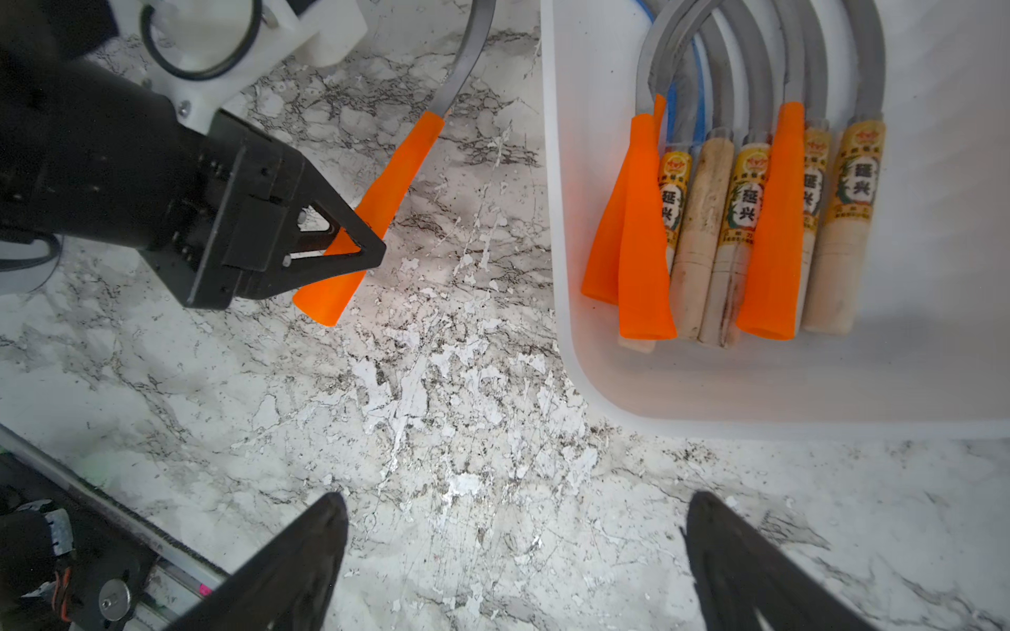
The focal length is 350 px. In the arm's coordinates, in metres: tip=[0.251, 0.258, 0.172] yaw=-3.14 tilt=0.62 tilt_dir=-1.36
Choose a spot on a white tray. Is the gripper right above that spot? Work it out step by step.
White tray: pixel (563, 305)
Where the gripper would land: (542, 422)
Error right in the picture ≈ 0.016 m
Error up in the picture ≈ 0.068 m
Picture right, in the arm's axes = (cos(yaw), sin(yaw)) = (cos(-3.14), sin(-3.14)) = (-1.000, -0.002)
Picture up, in the arm's axes = (-sin(yaw), cos(yaw)) = (0.002, -1.000)
Move = error right × picture right + error up × picture up = 0.016 × (-1.000, -0.002) + 0.068 × (0.002, -1.000) = (-0.016, -0.068) m
Goal = tip + move = (0.251, 0.258) + (-0.016, -0.068) = (0.235, 0.190) m
Distance to move = √((-0.016)² + (-0.068)²) = 0.070 m
Lined up (within 0.02 m)? 0.070 ≥ 0.02, so no
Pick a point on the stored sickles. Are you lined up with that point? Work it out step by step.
Stored sickles: pixel (766, 219)
Where the gripper would land: (542, 422)
Error right in the picture ≈ 0.140 m
Error up in the picture ≈ 0.123 m
Picture right, in the arm's axes = (cos(yaw), sin(yaw)) = (cos(-3.14), sin(-3.14)) = (-1.000, -0.002)
Picture up, in the arm's axes = (-sin(yaw), cos(yaw)) = (0.002, -1.000)
Move = error right × picture right + error up × picture up = 0.140 × (-1.000, -0.002) + 0.123 × (0.002, -1.000) = (-0.140, -0.123) m
Goal = tip + move = (0.251, 0.258) + (-0.140, -0.123) = (0.111, 0.135) m
Distance to move = √((-0.140)² + (-0.123)²) = 0.186 m
Lined up (within 0.02 m)? 0.186 ≥ 0.02, so no
